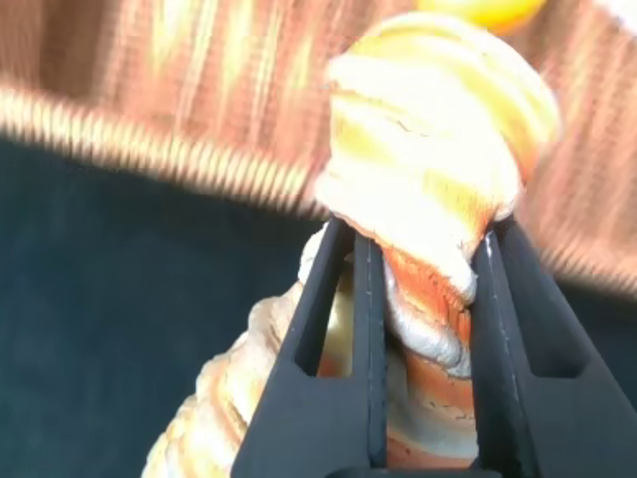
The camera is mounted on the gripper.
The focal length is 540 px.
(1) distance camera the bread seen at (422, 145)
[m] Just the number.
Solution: 0.094
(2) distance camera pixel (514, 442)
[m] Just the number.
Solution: 0.068
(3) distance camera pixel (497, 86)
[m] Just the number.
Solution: 0.094
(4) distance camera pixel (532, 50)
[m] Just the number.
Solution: 0.220
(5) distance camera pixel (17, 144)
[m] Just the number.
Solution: 0.235
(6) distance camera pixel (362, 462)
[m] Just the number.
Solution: 0.067
